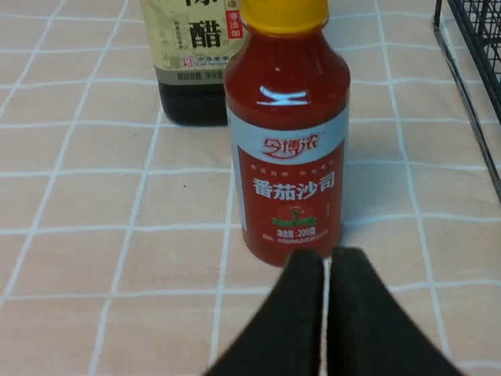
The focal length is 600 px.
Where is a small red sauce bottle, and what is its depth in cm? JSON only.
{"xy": [286, 74], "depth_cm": 20.8}
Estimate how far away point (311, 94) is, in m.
0.211
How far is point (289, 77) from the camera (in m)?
0.208
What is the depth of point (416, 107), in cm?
37.2
